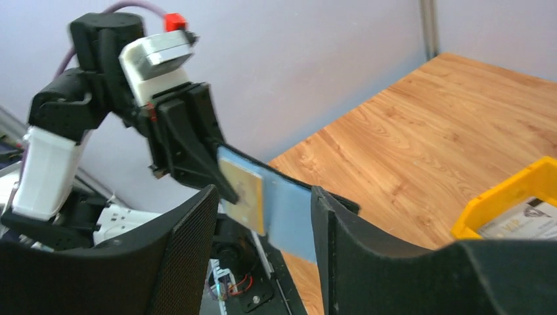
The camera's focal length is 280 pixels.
Horizontally, the tan card @ <243, 193> falls on this side of the gripper in the photo: left
The gripper is, relative to the holder @ <288, 213> in this image, on the left.
